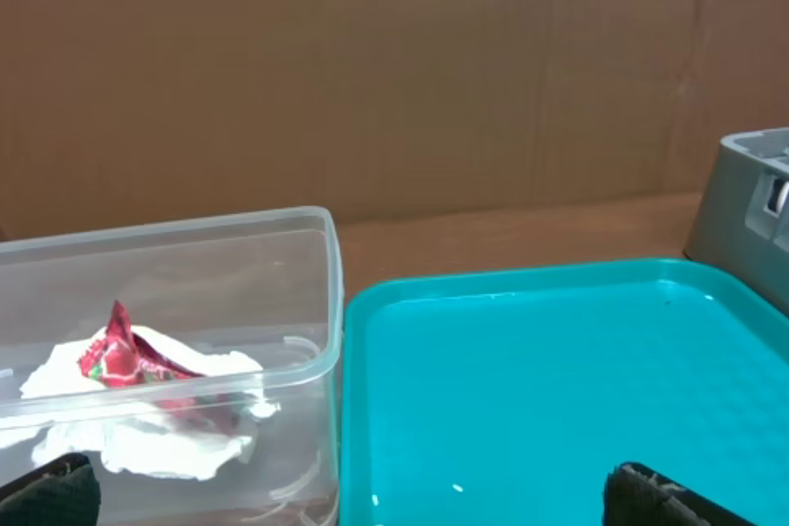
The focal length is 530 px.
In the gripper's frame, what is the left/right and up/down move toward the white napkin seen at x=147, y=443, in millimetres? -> You'd move 101 millimetres left and 106 millimetres down.
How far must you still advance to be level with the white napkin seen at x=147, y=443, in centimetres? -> The white napkin seen at x=147, y=443 is 12.9 centimetres ahead.
